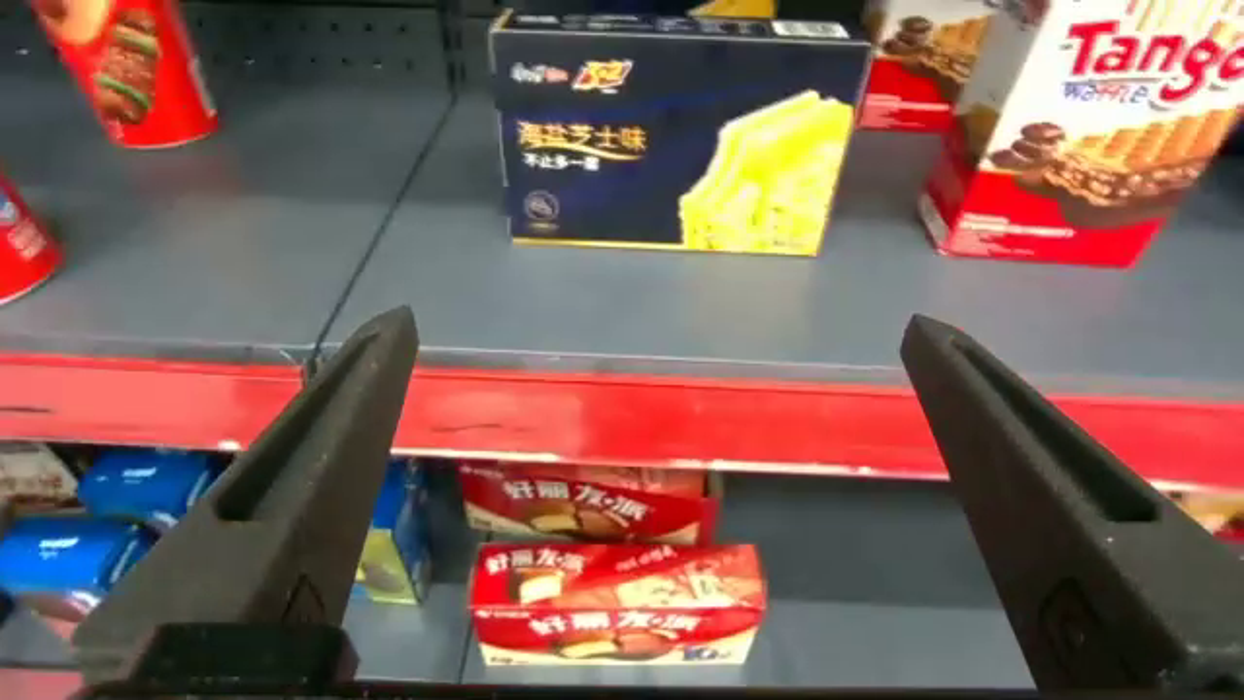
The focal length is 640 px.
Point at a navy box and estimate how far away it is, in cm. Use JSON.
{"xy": [675, 117], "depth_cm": 29.5}
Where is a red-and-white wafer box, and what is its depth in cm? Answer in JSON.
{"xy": [1099, 104], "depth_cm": 28.1}
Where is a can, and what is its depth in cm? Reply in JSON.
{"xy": [119, 37], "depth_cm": 36.5}
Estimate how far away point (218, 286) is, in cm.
30.6
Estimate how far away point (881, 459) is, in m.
0.287
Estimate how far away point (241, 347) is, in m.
0.278
